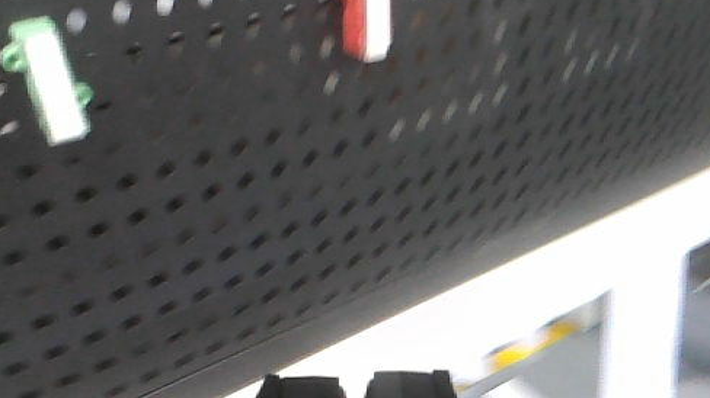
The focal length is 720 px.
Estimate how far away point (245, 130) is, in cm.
29.7
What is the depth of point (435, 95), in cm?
34.3
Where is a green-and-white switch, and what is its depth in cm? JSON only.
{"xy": [37, 53], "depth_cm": 23.3}
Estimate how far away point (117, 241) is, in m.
0.288
